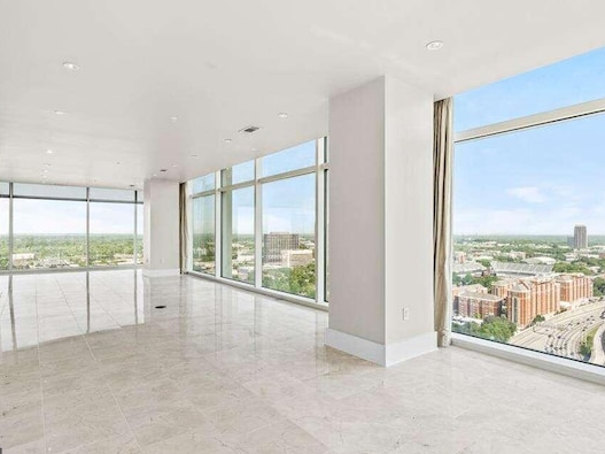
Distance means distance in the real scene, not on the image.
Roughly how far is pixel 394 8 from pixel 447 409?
3.02m

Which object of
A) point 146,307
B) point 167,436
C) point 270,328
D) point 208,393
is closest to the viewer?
point 167,436

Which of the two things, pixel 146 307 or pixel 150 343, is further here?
pixel 146 307

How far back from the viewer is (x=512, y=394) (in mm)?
3125

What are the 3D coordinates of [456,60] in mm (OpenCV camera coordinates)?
(1448, -1569, 3485)

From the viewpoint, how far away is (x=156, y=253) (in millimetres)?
11033

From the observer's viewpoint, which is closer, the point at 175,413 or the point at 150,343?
the point at 175,413

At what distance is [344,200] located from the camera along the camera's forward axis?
4.26 m

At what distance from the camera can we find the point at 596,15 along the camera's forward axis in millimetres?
2801

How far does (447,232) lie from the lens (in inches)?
172

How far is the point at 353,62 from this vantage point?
3486 mm

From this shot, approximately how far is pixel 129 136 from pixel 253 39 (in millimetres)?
3932

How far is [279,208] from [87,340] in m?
4.16

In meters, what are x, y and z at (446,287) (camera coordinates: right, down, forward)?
(1.70, 0.72, 4.39)

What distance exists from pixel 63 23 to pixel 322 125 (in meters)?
3.45

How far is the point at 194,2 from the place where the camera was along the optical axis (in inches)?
101

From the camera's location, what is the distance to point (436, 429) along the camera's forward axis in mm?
2573

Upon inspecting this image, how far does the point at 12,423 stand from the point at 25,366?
1.35 metres

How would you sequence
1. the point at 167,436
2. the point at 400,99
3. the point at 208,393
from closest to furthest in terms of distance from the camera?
1. the point at 167,436
2. the point at 208,393
3. the point at 400,99

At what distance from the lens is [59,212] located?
12.4 meters

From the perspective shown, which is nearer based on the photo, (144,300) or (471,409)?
(471,409)

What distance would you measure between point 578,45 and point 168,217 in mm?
10342

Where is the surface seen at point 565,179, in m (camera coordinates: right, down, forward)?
(2.66, -0.48, 3.76)
